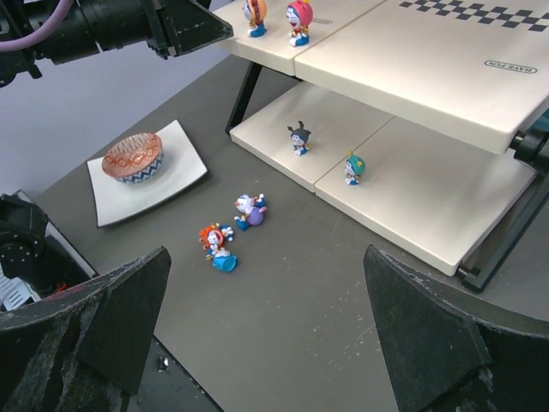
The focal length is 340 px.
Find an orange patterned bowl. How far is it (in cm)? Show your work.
Position in the image: (134, 159)
Edges: (102, 165), (163, 153)
Span in pixels = sqrt((163 - 102)^2 + (165 - 153)^2) = 62 px
True span: about 12.1 cm
Depth = focal length * true span / span in pixels = 340 * 12.1 / 62 = 66.4 cm
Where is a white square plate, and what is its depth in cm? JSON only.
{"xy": [118, 201], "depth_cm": 61.7}
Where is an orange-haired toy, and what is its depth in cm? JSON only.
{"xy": [254, 16], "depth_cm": 40.1}
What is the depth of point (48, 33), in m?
0.308
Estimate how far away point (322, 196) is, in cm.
52.8
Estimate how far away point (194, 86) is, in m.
0.865
